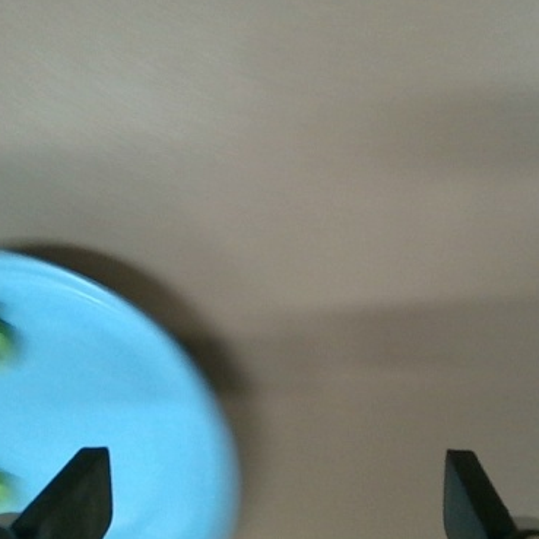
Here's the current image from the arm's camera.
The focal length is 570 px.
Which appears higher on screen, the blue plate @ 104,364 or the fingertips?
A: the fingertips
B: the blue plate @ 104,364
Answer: B
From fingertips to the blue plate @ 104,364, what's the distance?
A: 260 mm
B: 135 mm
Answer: B
